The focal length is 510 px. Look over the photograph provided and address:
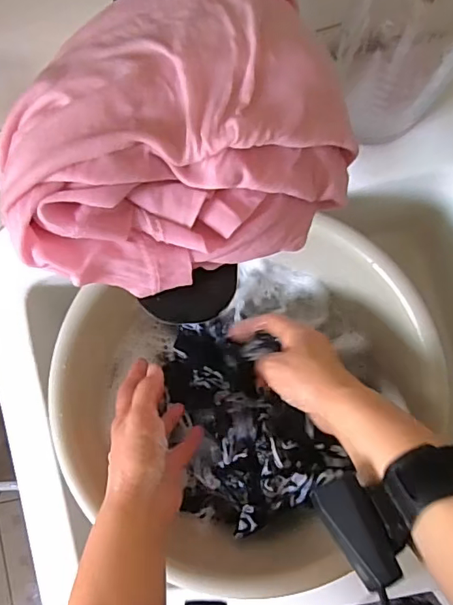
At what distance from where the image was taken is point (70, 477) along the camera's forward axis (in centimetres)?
42.7

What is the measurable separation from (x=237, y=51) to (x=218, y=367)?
1.136ft

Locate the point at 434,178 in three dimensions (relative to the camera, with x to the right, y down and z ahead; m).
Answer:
(0.180, -0.105, 0.467)

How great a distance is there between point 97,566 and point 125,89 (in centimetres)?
27.7

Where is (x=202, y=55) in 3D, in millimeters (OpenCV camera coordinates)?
(-9, -89, 196)

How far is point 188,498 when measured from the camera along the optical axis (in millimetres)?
482

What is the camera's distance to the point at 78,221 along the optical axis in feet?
0.622

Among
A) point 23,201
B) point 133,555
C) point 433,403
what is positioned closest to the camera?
point 23,201

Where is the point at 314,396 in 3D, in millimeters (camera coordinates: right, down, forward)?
(66, 71, 380)

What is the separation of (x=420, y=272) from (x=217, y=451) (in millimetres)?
283

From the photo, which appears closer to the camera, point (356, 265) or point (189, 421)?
point (356, 265)

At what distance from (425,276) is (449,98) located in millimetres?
171

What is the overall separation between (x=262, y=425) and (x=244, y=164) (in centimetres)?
33.4

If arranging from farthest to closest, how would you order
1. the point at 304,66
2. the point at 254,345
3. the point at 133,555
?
the point at 254,345
the point at 133,555
the point at 304,66

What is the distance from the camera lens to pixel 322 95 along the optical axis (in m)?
0.215

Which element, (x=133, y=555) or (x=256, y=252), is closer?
(x=256, y=252)

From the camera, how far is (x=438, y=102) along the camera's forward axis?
461 millimetres

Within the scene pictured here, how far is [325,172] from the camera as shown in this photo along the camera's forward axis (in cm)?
23.1

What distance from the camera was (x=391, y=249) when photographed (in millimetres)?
574

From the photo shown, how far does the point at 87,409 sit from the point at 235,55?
0.357 metres

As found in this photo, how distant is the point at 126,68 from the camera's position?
0.190m

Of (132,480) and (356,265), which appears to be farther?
(356,265)

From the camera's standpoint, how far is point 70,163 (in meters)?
0.184
